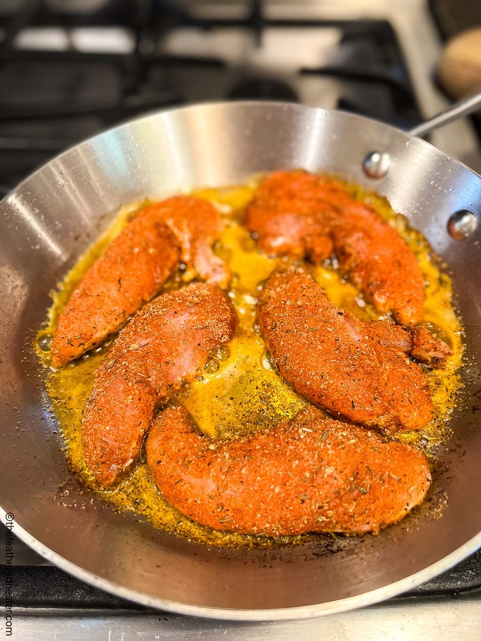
Estimate how far from the lens the melted butter in pan is. Reply in plain English. Estimated at 30.1 cm.
Is it the seasoned chicken strip at (285, 475) or the gas burner at (262, 90) that's closer to the camera? Reply in plain English. The seasoned chicken strip, by the look of it.
How far is the surface at (133, 254) from where the picture was taken? Reply in plain English. Around 32.2 cm.
Can you tell if the surface at (240, 459) is more than 13 cm away from the camera? yes
Does the gap between the lens and the surface at (381, 46) exceed 40 cm? yes
Along the viewing direction, how far away is the surface at (114, 279)? Reply in plain English. It's roughly 31.3 cm from the lens.
What's the distance between the gas burner at (262, 90) and the melted butter in pan at (241, 364)? Reply in plain English. Close to 24.3 cm.
How far apart are the seasoned chicken strip at (285, 475) and the surface at (133, 254) in real space, point to point? Reply in plain English. About 14.1 cm apart.
